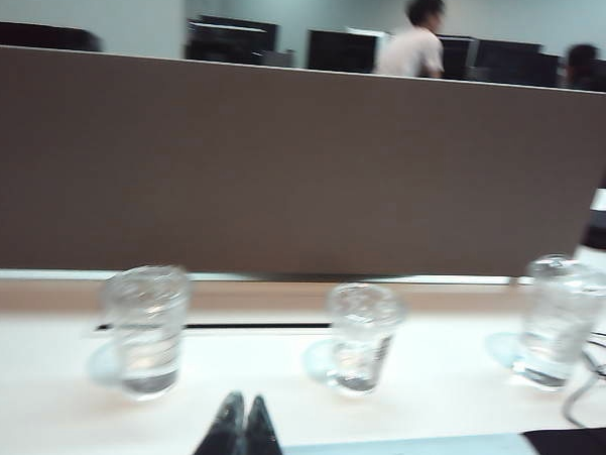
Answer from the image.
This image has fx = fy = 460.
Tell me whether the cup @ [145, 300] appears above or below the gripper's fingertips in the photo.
Above.
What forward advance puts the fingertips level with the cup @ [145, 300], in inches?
12.3 inches.
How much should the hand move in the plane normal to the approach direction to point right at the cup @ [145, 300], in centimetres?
Left 14.5 centimetres / down 21.6 centimetres.
